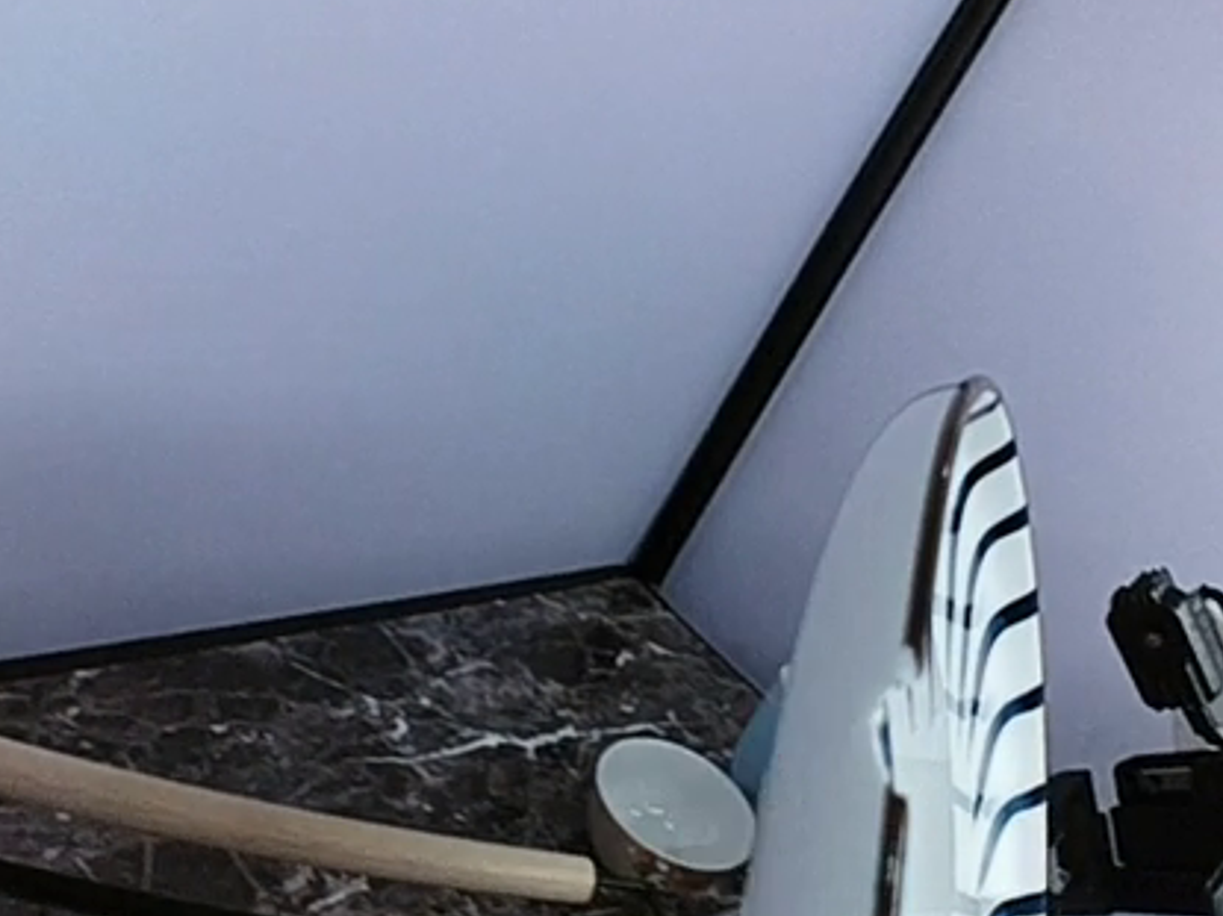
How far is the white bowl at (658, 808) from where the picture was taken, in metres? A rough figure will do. It's roughly 0.63 m from the lens.
